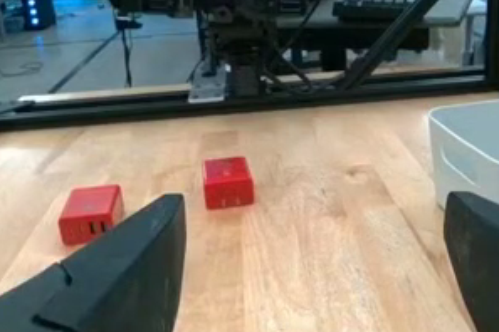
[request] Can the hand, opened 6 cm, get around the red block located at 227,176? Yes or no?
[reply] Yes
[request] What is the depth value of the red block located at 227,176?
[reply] 51.9 cm
